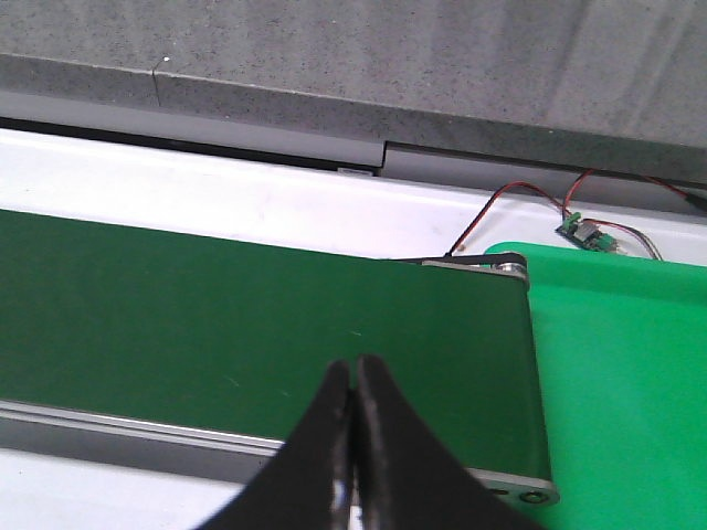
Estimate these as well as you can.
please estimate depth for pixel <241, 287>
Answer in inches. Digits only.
14.7
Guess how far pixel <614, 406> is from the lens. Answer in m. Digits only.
0.402
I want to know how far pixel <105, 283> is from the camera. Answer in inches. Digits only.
14.4
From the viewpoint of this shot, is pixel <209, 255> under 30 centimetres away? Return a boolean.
False
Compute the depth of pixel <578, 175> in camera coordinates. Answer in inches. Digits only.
21.7
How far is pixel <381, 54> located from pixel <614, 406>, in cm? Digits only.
39.6
